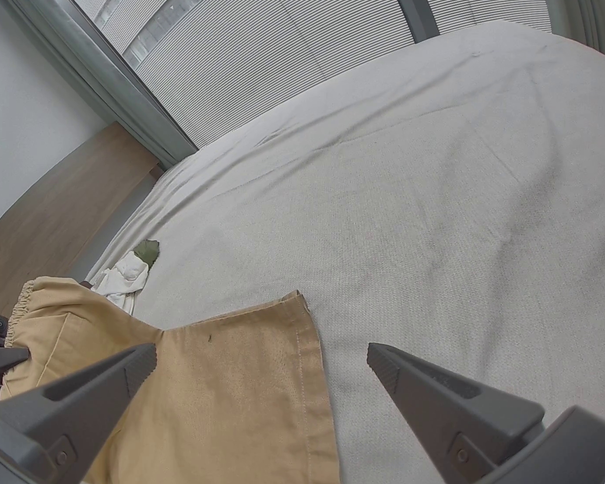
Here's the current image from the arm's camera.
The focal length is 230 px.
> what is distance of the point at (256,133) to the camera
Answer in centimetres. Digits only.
74.0
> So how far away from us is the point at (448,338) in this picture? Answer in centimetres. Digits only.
14.5
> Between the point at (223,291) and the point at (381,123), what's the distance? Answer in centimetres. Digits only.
38.4
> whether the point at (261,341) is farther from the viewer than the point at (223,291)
nope
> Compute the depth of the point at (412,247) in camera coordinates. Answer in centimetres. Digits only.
20.7
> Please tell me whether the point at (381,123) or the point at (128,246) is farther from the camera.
point at (128,246)
